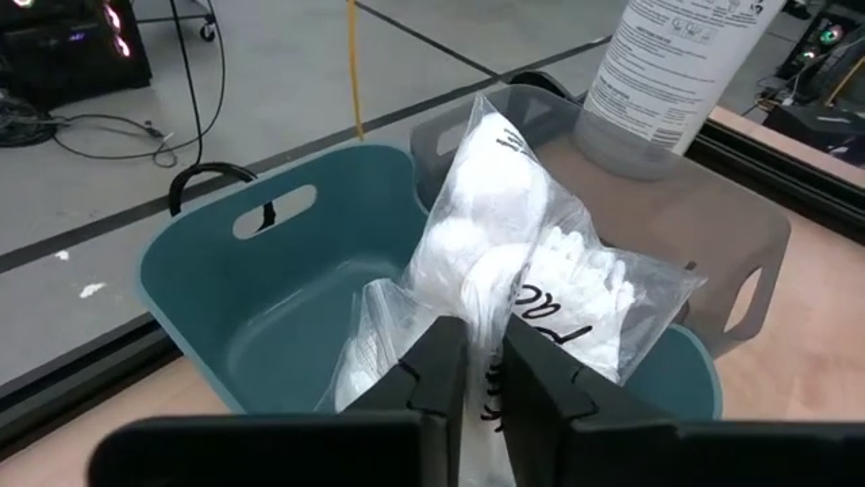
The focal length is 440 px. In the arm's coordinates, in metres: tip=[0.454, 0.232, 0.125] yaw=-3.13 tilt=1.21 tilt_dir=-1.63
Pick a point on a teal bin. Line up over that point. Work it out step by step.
Teal bin: at (203, 257)
Going straight down, the gripper lands at: (476, 324)
Gap right in the picture ≈ -0.101 m
Gap up in the picture ≈ 0.068 m
Picture right, in the arm's axes = (cos(yaw), sin(yaw)) = (cos(-3.13), sin(-3.13)) = (-1.000, -0.012)
Picture up, in the arm's axes = (-sin(yaw), cos(yaw)) = (0.012, -1.000)
Move = gap right × picture right + gap up × picture up = -0.101 × (-1.000, -0.012) + 0.068 × (0.012, -1.000) = (0.102, -0.067) m
New position = tip + move = (0.454, 0.232) + (0.102, -0.067) = (0.556, 0.165) m
Distance to move = √(0.102² + (-0.067)²) = 0.122 m
Lined up before moving (within 0.02 m)? 0.122 ≥ 0.02, so no
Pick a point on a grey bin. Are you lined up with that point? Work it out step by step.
Grey bin: at (731, 232)
Going straight down, the gripper lands at: (476, 324)
Gap right in the picture ≈ 0.179 m
Gap up in the picture ≈ 0.132 m
Picture right, in the arm's axes = (cos(yaw), sin(yaw)) = (cos(-3.13), sin(-3.13)) = (-1.000, -0.012)
Picture up, in the arm's axes = (-sin(yaw), cos(yaw)) = (0.012, -1.000)
Move = gap right × picture right + gap up × picture up = 0.179 × (-1.000, -0.012) + 0.132 × (0.012, -1.000) = (-0.177, -0.134) m
New position = tip + move = (0.454, 0.232) + (-0.177, -0.134) = (0.277, 0.098) m
Distance to move = √((-0.177)² + (-0.134)²) = 0.222 m
Lined up (within 0.02 m)? 0.222 ≥ 0.02, so no
